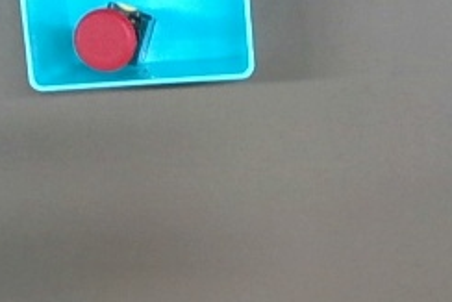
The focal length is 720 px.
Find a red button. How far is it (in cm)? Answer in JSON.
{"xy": [104, 37], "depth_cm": 44.0}
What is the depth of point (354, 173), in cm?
52.8
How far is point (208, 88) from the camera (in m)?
0.523
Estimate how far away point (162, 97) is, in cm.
52.6
